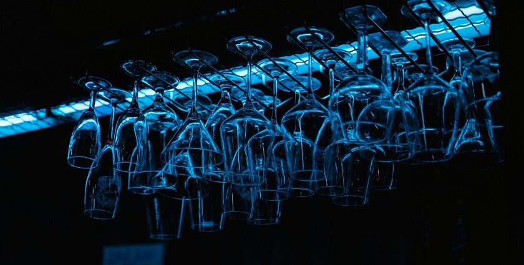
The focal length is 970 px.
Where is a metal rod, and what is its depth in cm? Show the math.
Pixel: (226, 77)
Opposite edges: (189, 51), (268, 107)
Span in pixels = sqrt((268 - 189)**2 + (107 - 51)**2) = 97 px
Real span ~ 14.9 cm
Depth = focal length * real span / span in pixels = 970 * 14.9 / 97 = 149.0 cm
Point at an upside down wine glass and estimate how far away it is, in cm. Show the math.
Pixel: (306, 116)
Opposite edges: (304, 180), (310, 27)
Span in pixels = sqrt((310 - 304)**2 + (180 - 27)**2) = 153 px
Real span ~ 22.1 cm
Depth = focal length * real span / span in pixels = 970 * 22.1 / 153 = 140.1 cm
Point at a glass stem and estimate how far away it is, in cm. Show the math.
Pixel: (428, 45)
Opposite edges: (425, 15), (430, 73)
Span in pixels = sqrt((430 - 425)**2 + (73 - 15)**2) = 58 px
Real span ~ 8.3 cm
Depth = focal length * real span / span in pixels = 970 * 8.3 / 58 = 138.8 cm
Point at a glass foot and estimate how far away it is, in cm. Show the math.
Pixel: (309, 37)
Opposite edges: (287, 36), (334, 37)
Span in pixels = sqrt((334 - 287)**2 + (37 - 36)**2) = 47 px
Real span ~ 6.8 cm
Depth = focal length * real span / span in pixels = 970 * 6.8 / 47 = 140.3 cm
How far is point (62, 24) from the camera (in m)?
1.618
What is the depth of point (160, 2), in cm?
149.0
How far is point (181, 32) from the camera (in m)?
1.458
